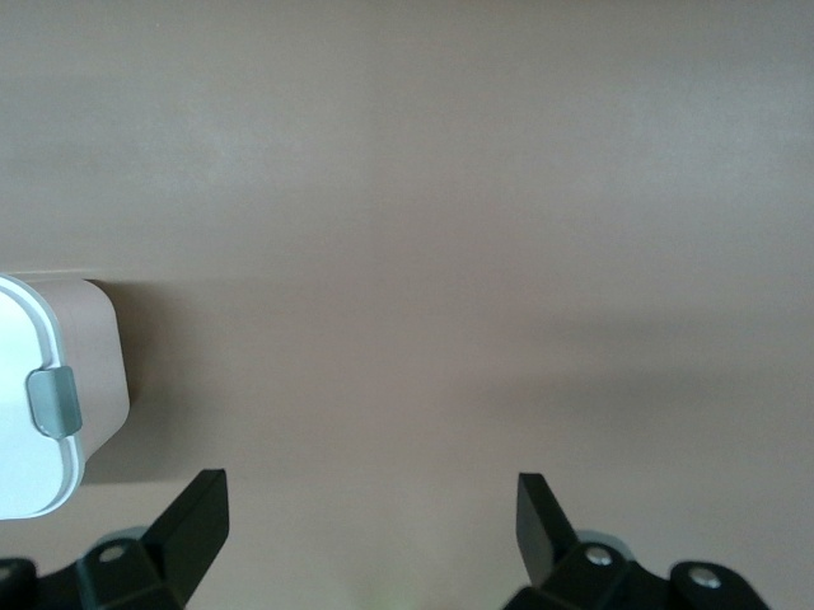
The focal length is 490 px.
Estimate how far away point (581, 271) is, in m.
0.57
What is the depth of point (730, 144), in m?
0.55
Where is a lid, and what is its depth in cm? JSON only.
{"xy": [41, 422], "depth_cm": 44.4}
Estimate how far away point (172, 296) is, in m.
0.58
